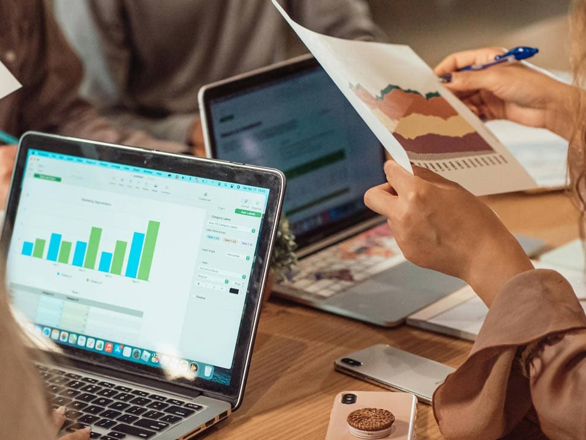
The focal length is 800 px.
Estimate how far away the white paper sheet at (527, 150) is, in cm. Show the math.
Endpoints: (508, 121), (563, 188)
Physical size: about 16.2 cm
Size in pixels = sqrt((563 - 508)^2 + (188 - 121)^2) = 87 px
Depth = focal length * physical size / size in pixels = 800 * 16.2 / 87 = 149.0 cm
